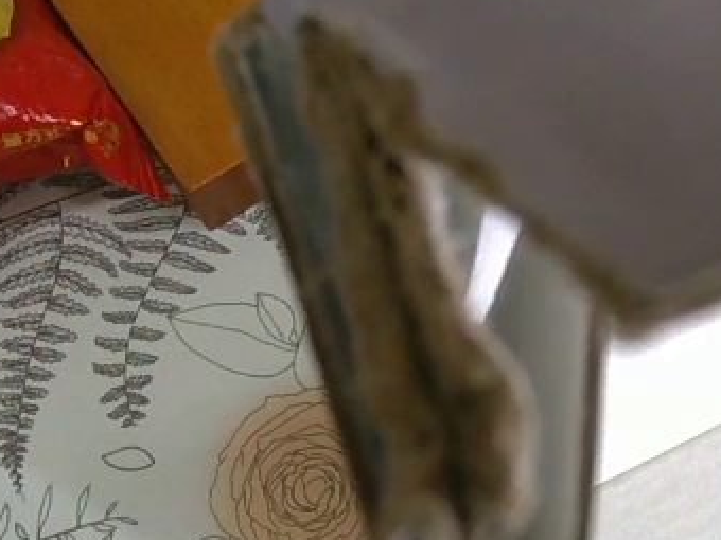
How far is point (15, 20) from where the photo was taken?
152 mm

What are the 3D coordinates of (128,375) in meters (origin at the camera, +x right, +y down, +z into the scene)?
(-0.044, 0.021, 0.163)

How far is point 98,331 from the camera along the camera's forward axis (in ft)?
0.545

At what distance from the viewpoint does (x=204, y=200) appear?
161 mm

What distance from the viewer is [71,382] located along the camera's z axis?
0.534 feet

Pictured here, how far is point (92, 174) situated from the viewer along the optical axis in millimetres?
178

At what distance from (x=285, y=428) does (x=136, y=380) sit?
0.030 meters

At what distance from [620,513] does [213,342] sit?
0.278ft

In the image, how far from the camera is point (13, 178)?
17.0 centimetres

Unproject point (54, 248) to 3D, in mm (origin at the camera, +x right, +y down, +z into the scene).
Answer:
(-60, -4, 172)

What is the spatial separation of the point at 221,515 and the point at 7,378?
0.049 m

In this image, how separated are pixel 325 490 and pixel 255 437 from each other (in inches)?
0.66

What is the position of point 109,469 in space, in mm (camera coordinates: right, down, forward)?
(-46, 37, 157)

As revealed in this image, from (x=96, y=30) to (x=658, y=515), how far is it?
14.2 centimetres

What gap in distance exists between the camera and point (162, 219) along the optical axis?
0.173m

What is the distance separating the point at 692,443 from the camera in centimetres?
15.2

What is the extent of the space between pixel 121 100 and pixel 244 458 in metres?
0.071

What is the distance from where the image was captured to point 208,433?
6.22 inches
